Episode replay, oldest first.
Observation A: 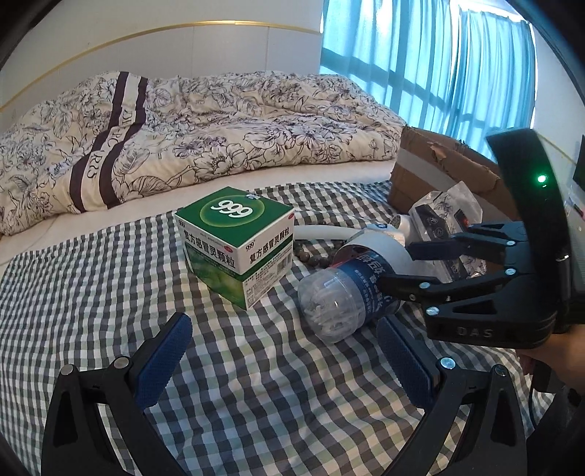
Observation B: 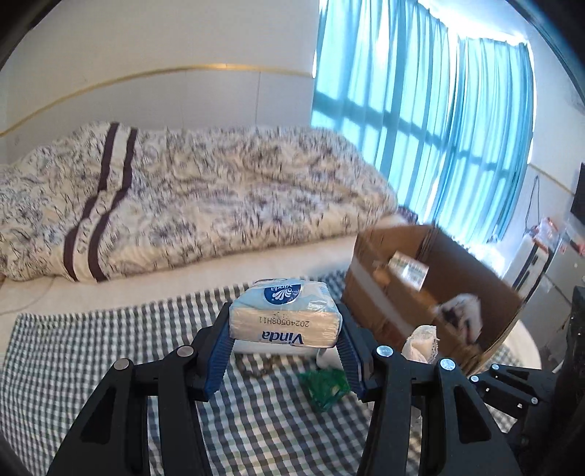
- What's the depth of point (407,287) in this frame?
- By my estimate, point (407,287) is 24 centimetres from the camera.
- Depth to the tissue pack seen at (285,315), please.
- The z-distance from the camera to the tissue pack seen at (285,315) is 9 centimetres.
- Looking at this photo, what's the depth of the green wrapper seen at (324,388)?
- From the viewpoint of this photo, the green wrapper seen at (324,388) is 26 centimetres away.
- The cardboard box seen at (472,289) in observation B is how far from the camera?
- The camera sees the cardboard box seen at (472,289) in observation B at a depth of 31 centimetres.
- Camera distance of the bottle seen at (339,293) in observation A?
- The distance from the camera to the bottle seen at (339,293) in observation A is 16 centimetres.
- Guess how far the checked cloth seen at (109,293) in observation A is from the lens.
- From where the picture was taken, the checked cloth seen at (109,293) in observation A is about 20 centimetres away.
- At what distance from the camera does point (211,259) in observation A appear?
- The z-distance from the camera to point (211,259) in observation A is 18 centimetres.
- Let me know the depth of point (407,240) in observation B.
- The estimated depth of point (407,240) in observation B from the camera is 39 centimetres.
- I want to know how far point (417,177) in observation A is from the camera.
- Relative to the camera, point (417,177) in observation A sits at a depth of 29 centimetres.
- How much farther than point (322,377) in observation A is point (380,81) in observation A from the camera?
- From the viewpoint, point (380,81) in observation A is farther than point (322,377) in observation A by approximately 101 centimetres.
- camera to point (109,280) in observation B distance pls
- The picture puts point (109,280) in observation B at a depth of 40 centimetres.
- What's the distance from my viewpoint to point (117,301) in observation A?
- Along the camera's viewing axis, point (117,301) in observation A is 19 centimetres out.
